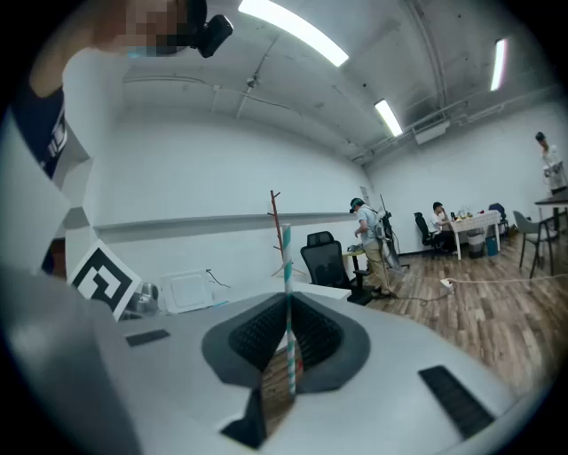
Give me the depth of the straw at (286, 258).
1. 0.1 m
2. 0.2 m
1
Is it the spot at pixel (295, 154) or the spot at pixel (227, 207) that's closer to the camera?
1. the spot at pixel (227, 207)
2. the spot at pixel (295, 154)
1
Find which of the spot at pixel (333, 269) and the spot at pixel (167, 181) lies farther from the camera.
1. the spot at pixel (167, 181)
2. the spot at pixel (333, 269)
2
Is it the case that the spot at pixel (185, 265) is closer to the camera than the spot at pixel (338, 171)?
1. Yes
2. No
1
What's the z-distance of the spot at pixel (222, 227) from the camera?
1. 0.9 m
2. 1.4 m
2
How far is it from the spot at pixel (227, 207) over to the straw at (286, 258)?
1. 3.1 m
2. 6.7 m
3. 1.4 m
3
Calculate the distance from the spot at pixel (185, 265) to the spot at pixel (222, 227). Use metres. No need to be exact.
0.6 m
